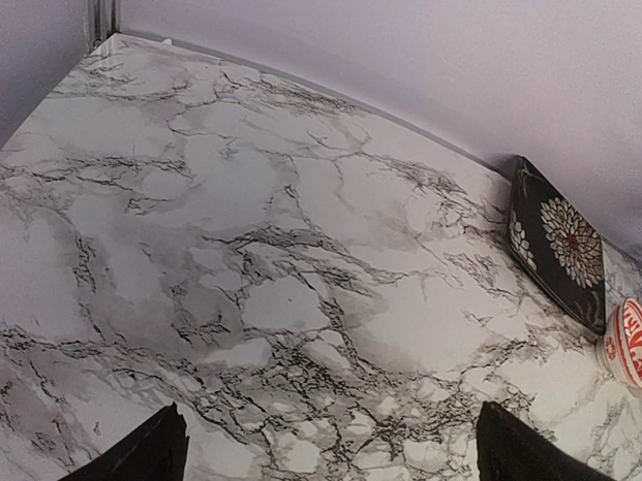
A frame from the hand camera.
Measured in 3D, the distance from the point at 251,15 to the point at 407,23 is 16.7 cm.
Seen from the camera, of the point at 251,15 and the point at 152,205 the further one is the point at 251,15.
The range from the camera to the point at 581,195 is 44.4 cm.
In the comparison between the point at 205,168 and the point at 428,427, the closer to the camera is the point at 428,427.
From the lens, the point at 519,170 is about 39.2 cm away.
